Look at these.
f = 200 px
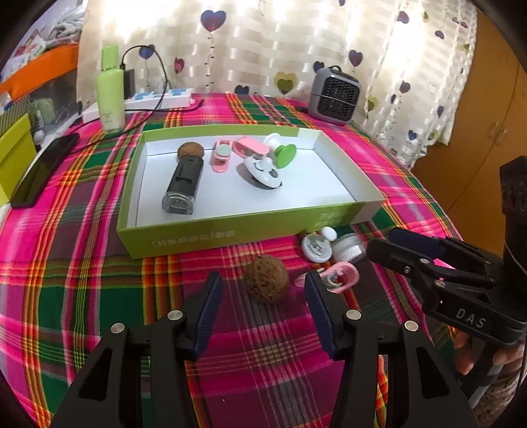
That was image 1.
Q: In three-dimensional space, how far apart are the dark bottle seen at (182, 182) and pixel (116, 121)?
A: Approximately 8.9 inches.
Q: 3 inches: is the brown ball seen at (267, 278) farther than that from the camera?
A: Yes.
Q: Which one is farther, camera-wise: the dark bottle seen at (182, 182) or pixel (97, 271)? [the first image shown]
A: The dark bottle seen at (182, 182).
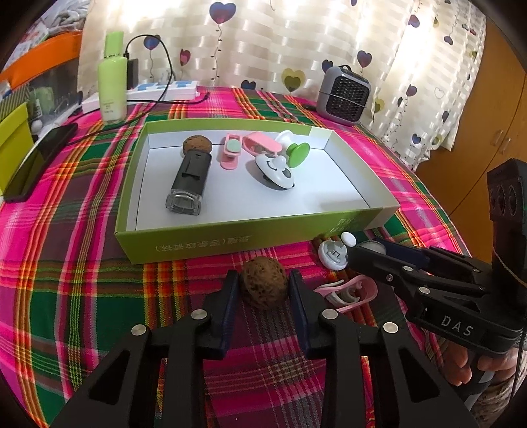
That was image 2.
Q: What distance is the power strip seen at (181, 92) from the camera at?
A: Approximately 11.9 inches.
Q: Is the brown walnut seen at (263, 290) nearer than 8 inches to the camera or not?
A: Yes.
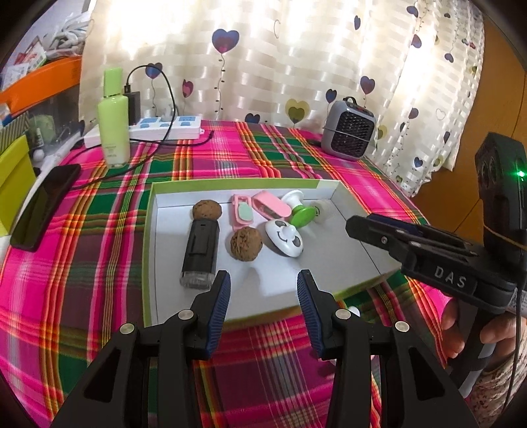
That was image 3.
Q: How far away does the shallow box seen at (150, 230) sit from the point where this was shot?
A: Approximately 6.2 inches.
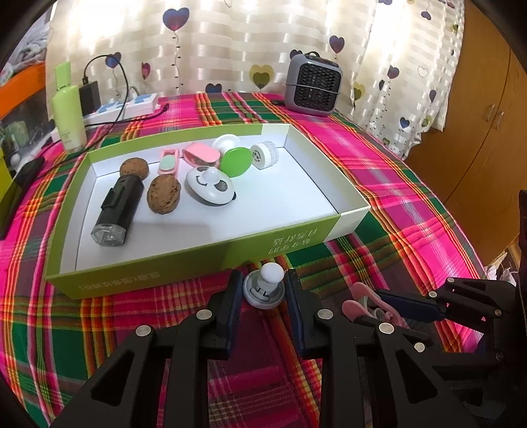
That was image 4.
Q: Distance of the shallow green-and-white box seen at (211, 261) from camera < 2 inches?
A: No.
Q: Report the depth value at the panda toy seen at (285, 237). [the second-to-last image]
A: Approximately 7.5 inches.
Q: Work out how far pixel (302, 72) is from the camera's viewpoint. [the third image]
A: Approximately 16.9 inches.
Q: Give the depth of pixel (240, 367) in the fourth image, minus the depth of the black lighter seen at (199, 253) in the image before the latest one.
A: -2.4 inches.
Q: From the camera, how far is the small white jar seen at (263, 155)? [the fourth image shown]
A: Approximately 7.6 inches.
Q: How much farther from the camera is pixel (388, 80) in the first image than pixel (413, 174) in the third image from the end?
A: 5.2 inches.
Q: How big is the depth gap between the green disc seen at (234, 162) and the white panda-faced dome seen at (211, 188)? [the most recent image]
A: Approximately 1.0 inches.
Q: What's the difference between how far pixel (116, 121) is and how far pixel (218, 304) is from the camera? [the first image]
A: Approximately 5.1 inches.
